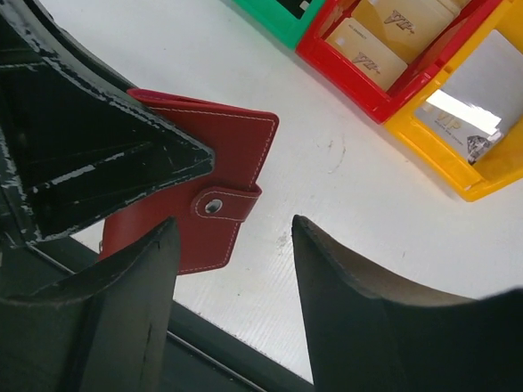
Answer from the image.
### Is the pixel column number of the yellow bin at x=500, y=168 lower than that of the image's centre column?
no

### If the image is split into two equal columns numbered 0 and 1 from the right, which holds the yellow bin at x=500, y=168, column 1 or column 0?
column 0

